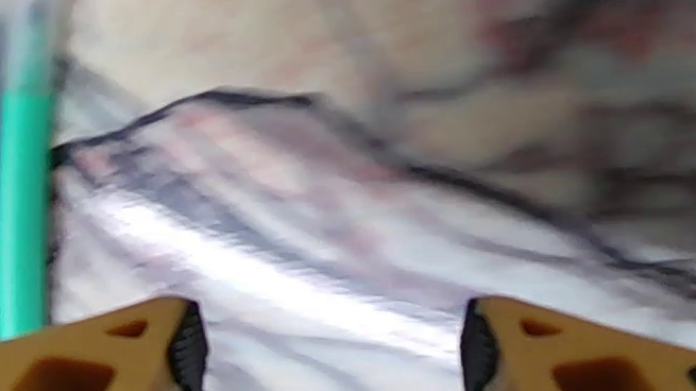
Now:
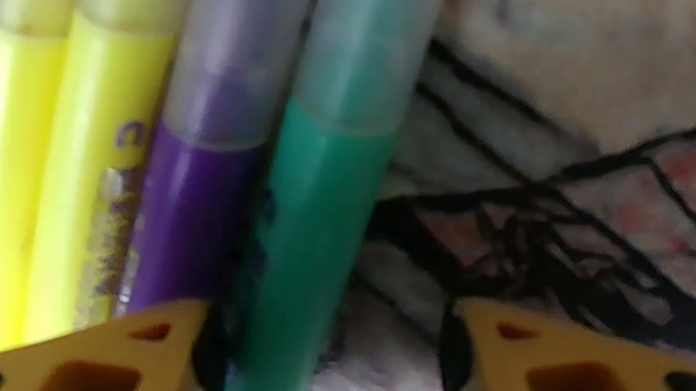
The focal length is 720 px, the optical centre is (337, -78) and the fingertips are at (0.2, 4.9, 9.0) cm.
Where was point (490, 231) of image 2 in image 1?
[110, 158]
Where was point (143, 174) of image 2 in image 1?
out of view
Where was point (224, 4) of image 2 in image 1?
out of view
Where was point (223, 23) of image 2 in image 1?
out of view
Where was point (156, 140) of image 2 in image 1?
out of view
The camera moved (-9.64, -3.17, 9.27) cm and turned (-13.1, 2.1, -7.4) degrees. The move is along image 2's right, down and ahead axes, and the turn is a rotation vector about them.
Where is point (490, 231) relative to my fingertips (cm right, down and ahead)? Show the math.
In image 1: (110, 158)
Lens distortion: too large to triangulate
Estimated depth ~ 9.5 cm
Right of the camera ~ 2.2 cm
Down from the camera ~ 4.5 cm
Offset = (right, down, depth) - fingertips = (2.2, 4.5, 9.5) - (0.2, 4.9, 9.0) = (2.0, -0.4, 0.5) cm
Between the fingers? maybe
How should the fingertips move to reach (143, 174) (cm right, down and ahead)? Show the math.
In image 1: out of view, so can't triangulate
Estimated depth ~ 9.5 cm
Right of the camera ~ -2.8 cm
Down from the camera ~ 3.6 cm
Offset = (right, down, depth) - fingertips = (-2.8, 3.6, 9.5) - (0.2, 4.9, 9.0) = (-3.0, -1.3, 0.5) cm
Between the fingers? maybe
